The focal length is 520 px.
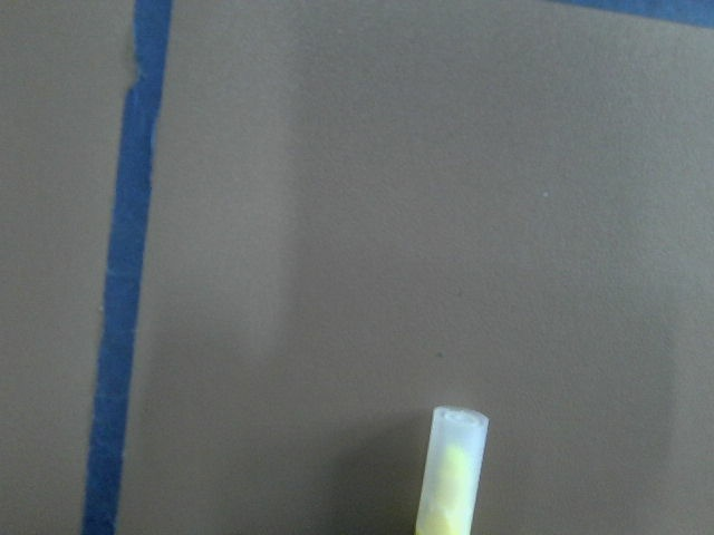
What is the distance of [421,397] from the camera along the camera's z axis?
15.4 centimetres

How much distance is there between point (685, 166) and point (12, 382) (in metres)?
0.207

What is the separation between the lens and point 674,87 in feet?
0.495

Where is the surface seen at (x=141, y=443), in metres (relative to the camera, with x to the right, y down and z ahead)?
(-0.064, 0.052, 0.151)

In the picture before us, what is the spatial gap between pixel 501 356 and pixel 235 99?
0.107 m

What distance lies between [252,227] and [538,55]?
96mm

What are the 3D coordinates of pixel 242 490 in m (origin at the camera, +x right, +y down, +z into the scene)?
(-0.034, 0.067, 0.154)

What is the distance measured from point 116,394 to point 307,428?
56 millimetres

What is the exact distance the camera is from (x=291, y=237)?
0.149m

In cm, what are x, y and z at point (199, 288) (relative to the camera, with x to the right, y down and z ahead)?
(-4.6, 0.6, 14.9)

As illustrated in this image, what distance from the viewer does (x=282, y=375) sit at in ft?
0.498

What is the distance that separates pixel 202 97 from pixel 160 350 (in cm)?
7.3

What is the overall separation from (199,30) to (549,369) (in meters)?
0.141

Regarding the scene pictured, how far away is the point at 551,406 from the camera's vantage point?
156 millimetres

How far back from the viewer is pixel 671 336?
6.15 inches

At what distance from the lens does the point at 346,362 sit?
152 millimetres

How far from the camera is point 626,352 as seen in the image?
0.156 m

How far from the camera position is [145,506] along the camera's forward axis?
153 mm
